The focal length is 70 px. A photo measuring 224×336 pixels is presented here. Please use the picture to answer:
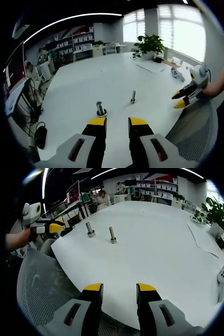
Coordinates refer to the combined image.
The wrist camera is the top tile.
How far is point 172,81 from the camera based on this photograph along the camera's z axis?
0.431 metres

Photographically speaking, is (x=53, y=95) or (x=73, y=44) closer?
(x=53, y=95)

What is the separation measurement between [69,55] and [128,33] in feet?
12.257

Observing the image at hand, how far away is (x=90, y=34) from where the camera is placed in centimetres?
387.9

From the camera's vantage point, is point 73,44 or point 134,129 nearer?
point 134,129

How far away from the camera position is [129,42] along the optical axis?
3.461 m

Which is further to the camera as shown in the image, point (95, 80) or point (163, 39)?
point (163, 39)

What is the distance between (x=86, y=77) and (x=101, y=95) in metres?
0.230

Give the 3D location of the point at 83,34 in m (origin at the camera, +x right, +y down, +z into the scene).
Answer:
(-2.187, -3.374, 3.663)

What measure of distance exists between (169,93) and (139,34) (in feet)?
11.286

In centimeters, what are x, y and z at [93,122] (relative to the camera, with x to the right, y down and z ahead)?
(-3.1, 5.0, 8.7)

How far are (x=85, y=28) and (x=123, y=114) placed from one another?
217.79 inches

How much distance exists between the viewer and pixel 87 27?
11.853ft

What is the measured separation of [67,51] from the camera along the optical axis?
358.4cm

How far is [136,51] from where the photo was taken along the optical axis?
2.792ft

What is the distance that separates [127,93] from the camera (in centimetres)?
35.8

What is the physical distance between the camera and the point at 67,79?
19.65 inches
